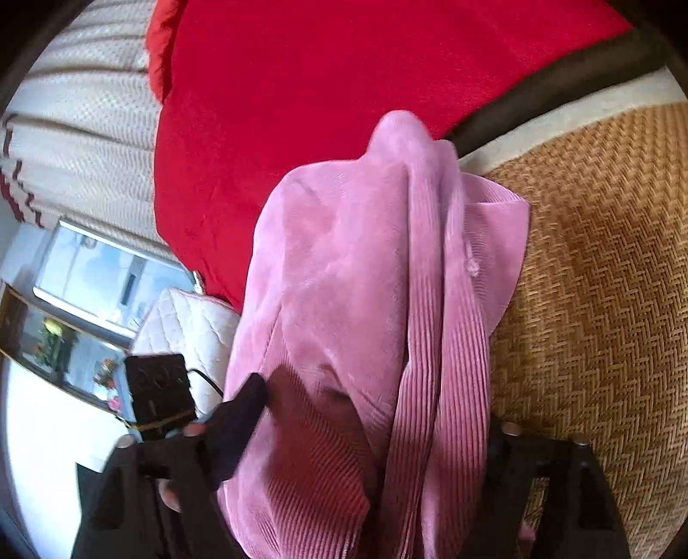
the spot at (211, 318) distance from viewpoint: 68.0 centimetres
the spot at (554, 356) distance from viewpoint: 9.4 centimetres
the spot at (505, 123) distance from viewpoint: 15.2 centimetres
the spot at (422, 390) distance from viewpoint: 8.9 centimetres
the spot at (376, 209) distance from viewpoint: 12.4 centimetres
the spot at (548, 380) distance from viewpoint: 9.3 centimetres
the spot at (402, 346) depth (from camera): 10.1 centimetres
